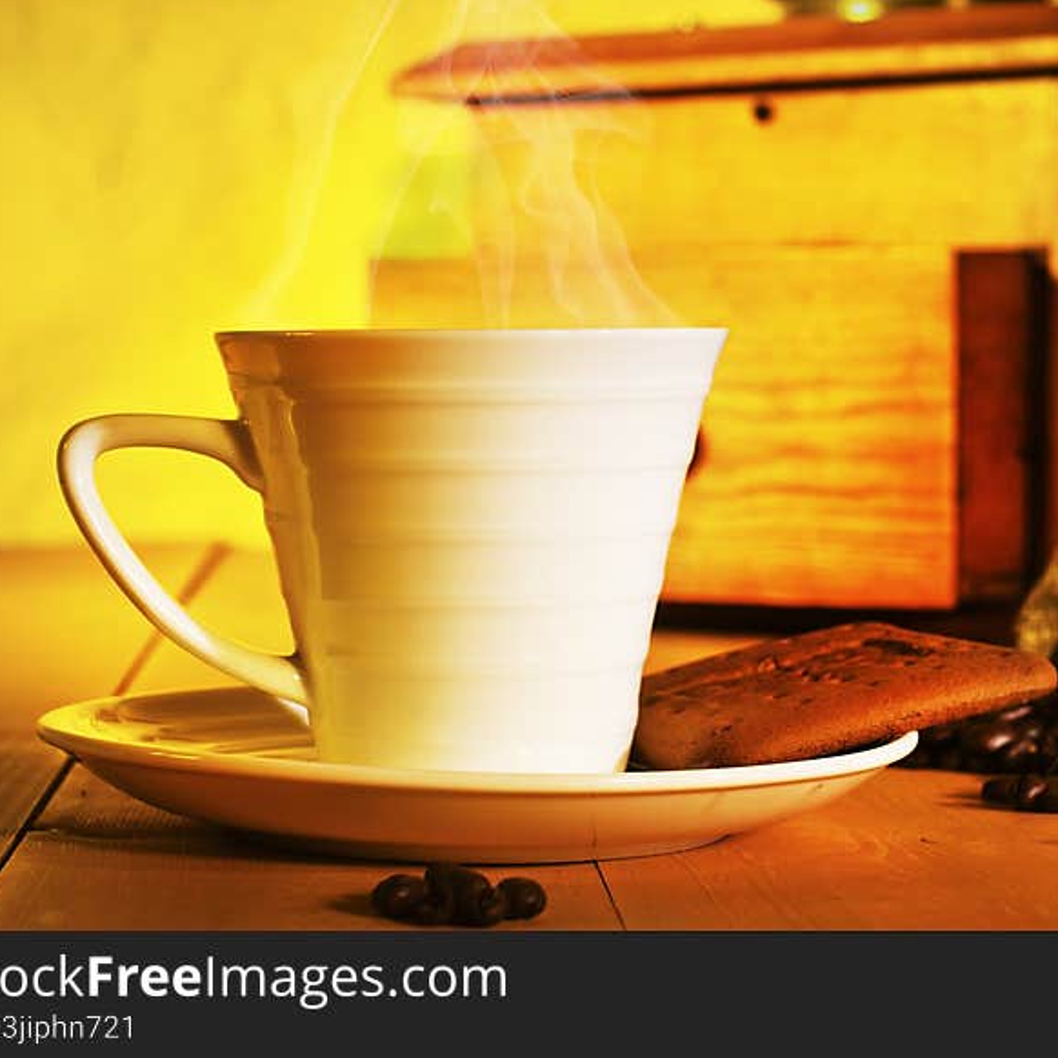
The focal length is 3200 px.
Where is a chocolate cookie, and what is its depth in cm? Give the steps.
Pixel: (826, 693)
Edge pixels: (637, 726), (1048, 664)
Size in pixels = √((1048 − 637)² + (726 − 664)²) = 416 px
Real size ≈ 6.6 cm
Depth = focal length × real size / size in pixels = 3200 × 6.6 / 416 = 50.8 cm
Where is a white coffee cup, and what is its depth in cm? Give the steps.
Pixel: (440, 529)
Edge pixels: (69, 502), (664, 546)
Size in pixels = √((664 − 69)² + (546 − 502)²) = 597 px
Real size ≈ 9.2 cm
Depth = focal length × real size / size in pixels = 3200 × 9.2 / 597 = 49.3 cm
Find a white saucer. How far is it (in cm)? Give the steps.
Pixel: (409, 804)
Edge pixels: (46, 738), (904, 753)
Size in pixels = √((904 − 46)² + (753 − 738)²) = 858 px
Real size ≈ 12.9 cm
Depth = focal length × real size / size in pixels = 3200 × 12.9 / 858 = 48.1 cm
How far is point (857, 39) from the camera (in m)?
0.755
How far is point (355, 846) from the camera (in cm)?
49.1
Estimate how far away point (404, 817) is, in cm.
47.5
